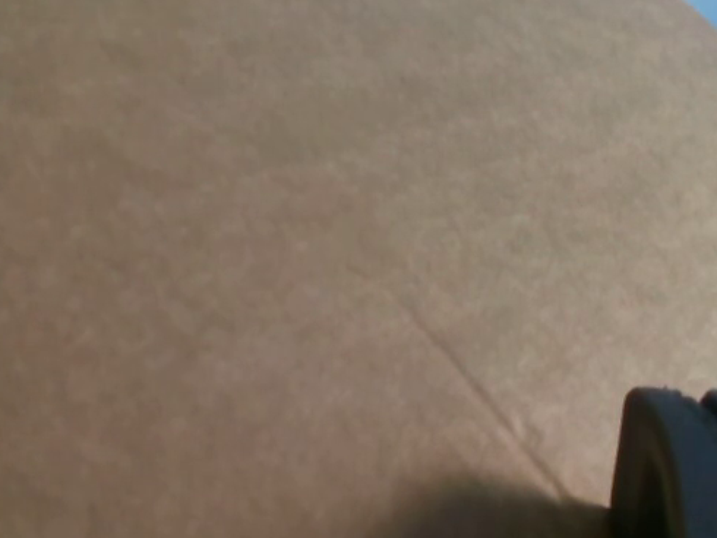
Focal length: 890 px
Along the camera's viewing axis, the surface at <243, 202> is 5.0 inches out.
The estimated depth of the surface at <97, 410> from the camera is 3.9 inches.
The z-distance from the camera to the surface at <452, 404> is 4.7 inches.
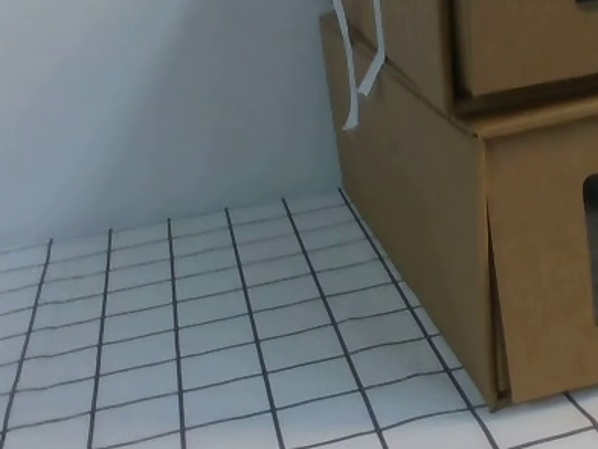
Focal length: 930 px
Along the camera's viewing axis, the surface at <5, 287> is 28.6 inches out.
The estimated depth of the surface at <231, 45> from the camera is 29.9 inches.
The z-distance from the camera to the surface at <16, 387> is 22.8 inches.
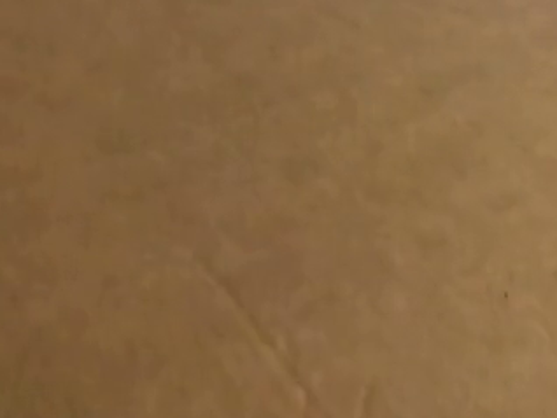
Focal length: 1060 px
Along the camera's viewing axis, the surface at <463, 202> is 9.3 inches out.
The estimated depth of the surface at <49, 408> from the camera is 7.0 inches.
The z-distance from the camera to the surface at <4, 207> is 8.0 inches.
